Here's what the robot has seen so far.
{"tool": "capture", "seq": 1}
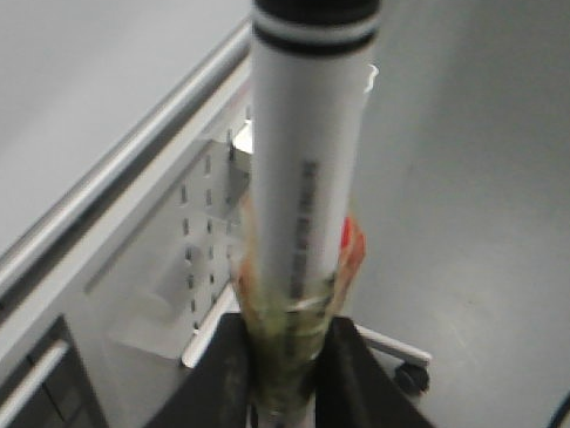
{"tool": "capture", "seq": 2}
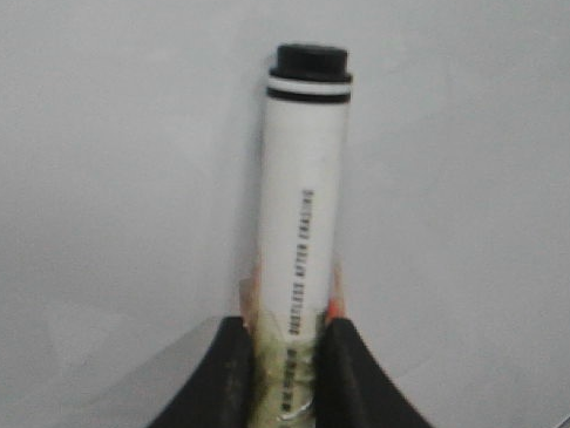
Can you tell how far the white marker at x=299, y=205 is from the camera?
Looks like 0.103 metres.
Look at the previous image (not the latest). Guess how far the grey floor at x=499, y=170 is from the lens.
About 1.571 metres.
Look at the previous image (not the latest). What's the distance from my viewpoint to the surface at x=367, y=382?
Close to 0.088 metres.
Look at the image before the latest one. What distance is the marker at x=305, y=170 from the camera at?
The marker at x=305, y=170 sits about 0.076 metres away.
